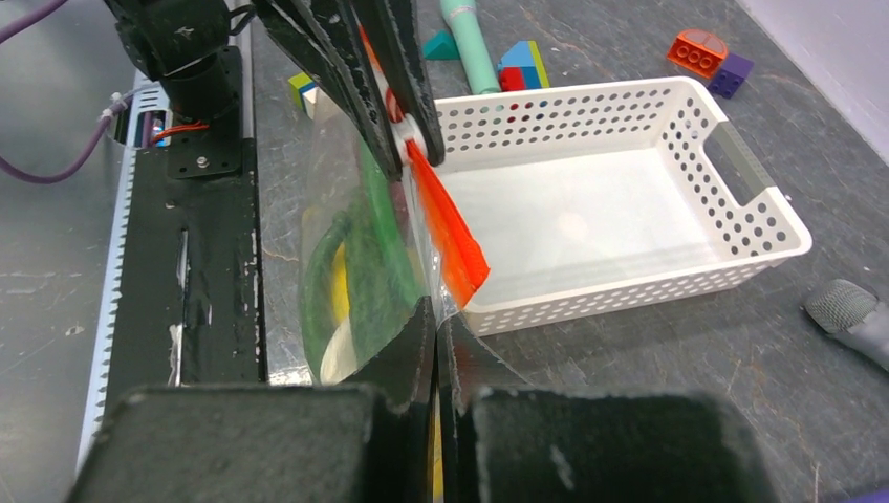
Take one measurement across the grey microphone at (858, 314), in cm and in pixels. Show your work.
Physical size ≈ 4.6 cm
Edges: (842, 342), (871, 294)
Size in pixels = √((871 − 842)² + (342 − 294)²) = 56 px
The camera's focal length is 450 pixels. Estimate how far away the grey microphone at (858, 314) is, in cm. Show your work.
Depth = focal length × physical size / size in pixels = 450 × 4.6 / 56 = 37.0 cm
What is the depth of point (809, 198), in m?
0.489
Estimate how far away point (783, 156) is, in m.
0.518
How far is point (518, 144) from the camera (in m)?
0.471
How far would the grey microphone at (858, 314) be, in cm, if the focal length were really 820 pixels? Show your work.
Depth = focal length × physical size / size in pixels = 820 × 4.6 / 56 = 67.4 cm
